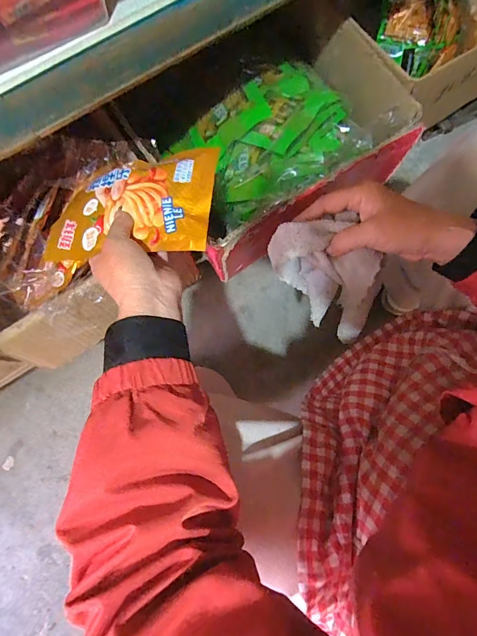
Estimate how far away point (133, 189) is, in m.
0.357
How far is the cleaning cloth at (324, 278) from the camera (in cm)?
40.4
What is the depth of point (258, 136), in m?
0.478
